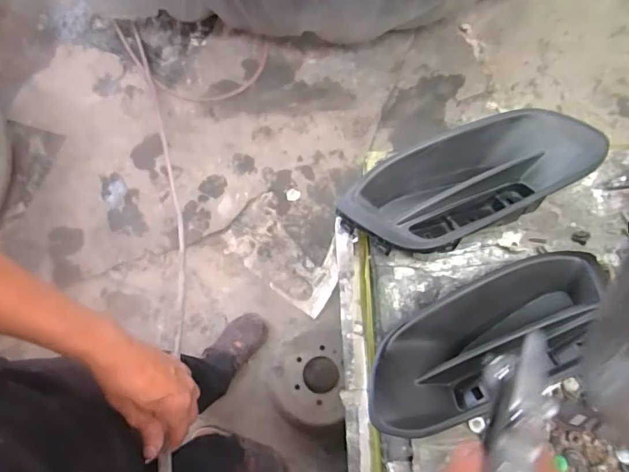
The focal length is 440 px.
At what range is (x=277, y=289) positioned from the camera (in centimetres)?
130.1

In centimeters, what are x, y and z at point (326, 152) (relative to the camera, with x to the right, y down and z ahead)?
(4.1, -27.3, 145.2)

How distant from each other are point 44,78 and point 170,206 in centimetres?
66.5

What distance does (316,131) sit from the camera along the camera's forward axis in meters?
1.476

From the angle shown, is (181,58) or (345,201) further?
(181,58)

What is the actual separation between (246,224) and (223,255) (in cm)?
11.8

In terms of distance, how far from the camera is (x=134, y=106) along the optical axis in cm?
152.1

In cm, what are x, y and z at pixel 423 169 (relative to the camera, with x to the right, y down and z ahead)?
(13.6, -8.2, 55.1)

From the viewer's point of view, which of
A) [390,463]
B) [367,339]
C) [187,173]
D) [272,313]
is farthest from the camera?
[187,173]

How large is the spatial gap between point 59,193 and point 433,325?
133.7 centimetres

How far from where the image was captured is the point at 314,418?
3.752ft

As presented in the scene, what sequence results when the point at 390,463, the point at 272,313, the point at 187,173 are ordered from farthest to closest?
1. the point at 187,173
2. the point at 272,313
3. the point at 390,463

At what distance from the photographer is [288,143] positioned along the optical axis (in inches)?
57.55

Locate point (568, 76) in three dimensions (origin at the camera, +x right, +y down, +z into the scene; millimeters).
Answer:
(850, -534, 1482)

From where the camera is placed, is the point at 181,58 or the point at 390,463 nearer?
the point at 390,463

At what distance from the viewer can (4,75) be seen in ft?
5.141

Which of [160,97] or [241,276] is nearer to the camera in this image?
[241,276]

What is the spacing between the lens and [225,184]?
1424 millimetres

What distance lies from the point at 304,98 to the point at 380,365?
1.211 m

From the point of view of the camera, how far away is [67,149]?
145.3cm

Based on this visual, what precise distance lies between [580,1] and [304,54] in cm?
98.5

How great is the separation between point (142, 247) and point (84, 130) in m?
0.476

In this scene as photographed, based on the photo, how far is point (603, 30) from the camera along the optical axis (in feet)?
4.955
